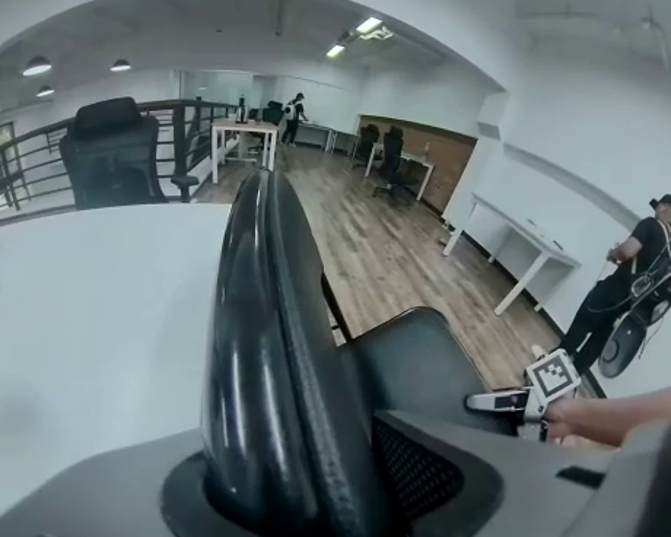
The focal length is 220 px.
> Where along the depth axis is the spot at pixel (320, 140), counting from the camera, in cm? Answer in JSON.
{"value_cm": 641.0}
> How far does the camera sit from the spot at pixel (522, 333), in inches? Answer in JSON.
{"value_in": 64.9}
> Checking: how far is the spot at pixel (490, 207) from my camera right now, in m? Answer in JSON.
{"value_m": 1.891}
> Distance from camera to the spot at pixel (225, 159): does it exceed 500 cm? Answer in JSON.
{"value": false}
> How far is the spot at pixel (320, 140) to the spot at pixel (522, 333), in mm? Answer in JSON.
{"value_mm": 6879}
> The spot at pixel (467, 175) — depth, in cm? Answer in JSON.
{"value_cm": 308.5}
